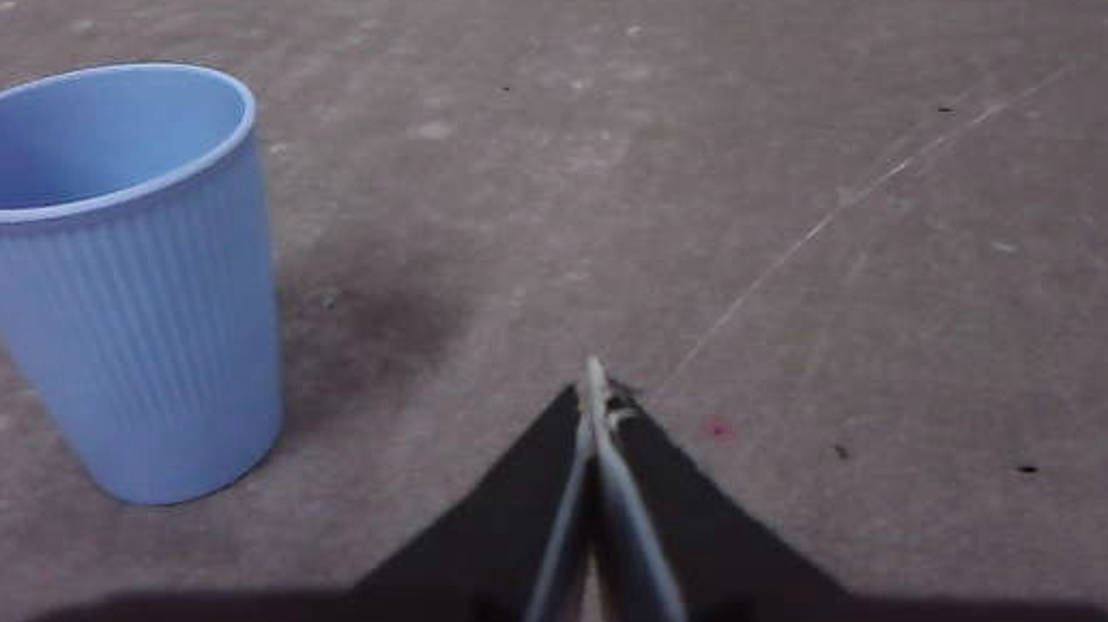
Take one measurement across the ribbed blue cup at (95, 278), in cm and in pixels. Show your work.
True span: about 12.2 cm
Edges: (72, 73), (120, 499)
Span in the image = sqrt((120 - 72)^2 + (499 - 73)^2) = 429 px
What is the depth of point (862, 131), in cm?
46.1
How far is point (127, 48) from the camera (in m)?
0.57
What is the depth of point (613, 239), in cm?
39.0
